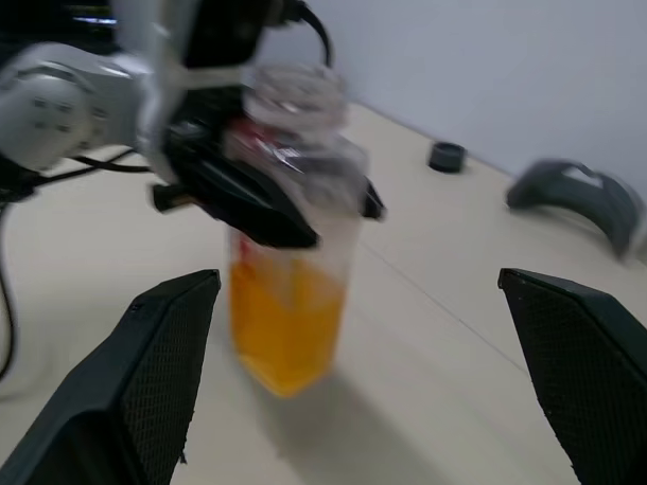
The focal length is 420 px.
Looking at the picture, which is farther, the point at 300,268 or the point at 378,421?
the point at 378,421

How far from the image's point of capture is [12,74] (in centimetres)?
22.7

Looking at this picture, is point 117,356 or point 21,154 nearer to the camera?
point 117,356

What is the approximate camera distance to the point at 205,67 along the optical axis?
0.198m

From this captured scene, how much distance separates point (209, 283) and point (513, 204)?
58.9 centimetres

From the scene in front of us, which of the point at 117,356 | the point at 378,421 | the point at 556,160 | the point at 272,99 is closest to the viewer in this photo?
the point at 117,356

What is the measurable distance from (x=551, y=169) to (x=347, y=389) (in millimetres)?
413

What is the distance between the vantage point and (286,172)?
16.8 cm

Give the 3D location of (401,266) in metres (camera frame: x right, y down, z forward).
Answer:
(0.087, 0.027, 0.468)

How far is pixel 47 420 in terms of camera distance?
0.055 metres

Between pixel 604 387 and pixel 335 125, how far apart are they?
0.132 m

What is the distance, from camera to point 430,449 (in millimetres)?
292

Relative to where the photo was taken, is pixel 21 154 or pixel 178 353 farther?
pixel 21 154

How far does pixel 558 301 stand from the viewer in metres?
0.080

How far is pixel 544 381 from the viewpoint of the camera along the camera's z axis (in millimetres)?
84

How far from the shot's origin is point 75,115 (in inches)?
9.30

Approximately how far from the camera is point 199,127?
19.3cm

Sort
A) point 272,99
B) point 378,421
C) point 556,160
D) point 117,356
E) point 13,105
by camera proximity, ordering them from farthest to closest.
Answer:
point 556,160, point 378,421, point 13,105, point 272,99, point 117,356

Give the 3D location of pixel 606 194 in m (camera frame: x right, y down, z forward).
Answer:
(0.349, -0.060, 0.517)

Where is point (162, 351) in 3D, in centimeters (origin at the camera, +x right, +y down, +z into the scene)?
(-2.6, 1.8, 6.8)

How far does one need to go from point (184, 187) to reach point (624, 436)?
18.0 cm

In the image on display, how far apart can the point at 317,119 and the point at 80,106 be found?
0.509 ft
